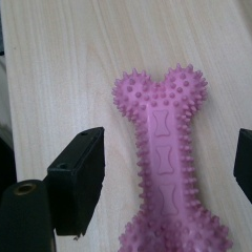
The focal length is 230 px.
(1) So is the pink bone toy located at x=167, y=158 further from the camera than 60 millimeters, would you say?
a: Yes
b: No
Solution: a
(2) How far away does point x=14, y=41 sit from the point where this was shot?
a: 130 millimeters
b: 197 millimeters
Solution: b
(3) What distance separates point x=14, y=100 from the camera?
a: 93 millimeters
b: 182 millimeters
c: 47 millimeters
d: 24 millimeters
Solution: b
(4) How much distance separates the camera from point x=237, y=99?
a: 78 millimeters
b: 289 millimeters
c: 150 millimeters
Solution: c
(5) Distance of point x=191, y=47 from camera < 300 millimeters?
a: Yes
b: No
Solution: a
(6) Taking depth into account, what's the distance between the pink bone toy located at x=167, y=158 and point x=26, y=158?
a: 22 millimeters
b: 224 millimeters
c: 103 millimeters
d: 47 millimeters
Solution: c
